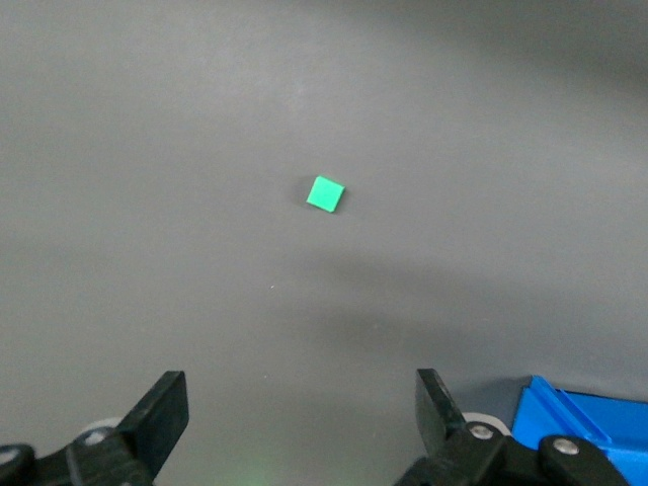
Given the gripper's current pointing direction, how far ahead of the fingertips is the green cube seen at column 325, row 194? 35.0 cm
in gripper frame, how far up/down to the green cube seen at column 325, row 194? up 9.9 cm
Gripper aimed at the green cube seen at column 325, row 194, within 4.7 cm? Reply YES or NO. NO
